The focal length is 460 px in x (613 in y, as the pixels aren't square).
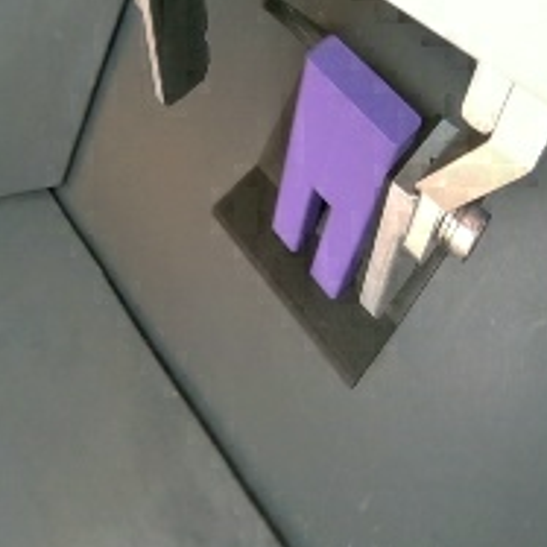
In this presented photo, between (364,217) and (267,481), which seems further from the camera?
(267,481)

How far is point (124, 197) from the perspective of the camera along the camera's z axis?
1.230ft

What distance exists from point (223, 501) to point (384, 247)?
0.26m

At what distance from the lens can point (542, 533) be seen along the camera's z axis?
25.6 centimetres

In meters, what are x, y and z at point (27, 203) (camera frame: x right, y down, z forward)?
(-0.228, -0.049, 0.409)

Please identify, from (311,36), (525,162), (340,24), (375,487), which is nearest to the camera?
(525,162)

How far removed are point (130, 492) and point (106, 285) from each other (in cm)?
13.1

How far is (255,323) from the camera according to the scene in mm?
328

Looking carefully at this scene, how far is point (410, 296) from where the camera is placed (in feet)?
0.88

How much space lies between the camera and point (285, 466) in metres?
0.33

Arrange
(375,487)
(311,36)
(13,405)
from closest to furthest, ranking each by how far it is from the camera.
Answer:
(311,36) < (375,487) < (13,405)

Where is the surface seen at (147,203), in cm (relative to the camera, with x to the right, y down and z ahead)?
(-10.2, -4.3, 36.3)

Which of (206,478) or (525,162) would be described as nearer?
(525,162)

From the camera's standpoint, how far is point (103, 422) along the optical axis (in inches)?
13.71

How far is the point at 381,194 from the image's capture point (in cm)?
21.2

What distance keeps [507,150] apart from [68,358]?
0.35 meters

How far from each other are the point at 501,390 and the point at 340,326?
9.0 centimetres

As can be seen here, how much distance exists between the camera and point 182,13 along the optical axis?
143 millimetres

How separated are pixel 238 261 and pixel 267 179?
53 millimetres

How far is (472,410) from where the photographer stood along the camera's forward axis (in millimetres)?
266

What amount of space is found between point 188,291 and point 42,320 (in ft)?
0.43

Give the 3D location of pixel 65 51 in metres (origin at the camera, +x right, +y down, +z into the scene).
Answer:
(-0.167, -0.134, 0.353)

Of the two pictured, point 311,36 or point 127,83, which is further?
point 127,83
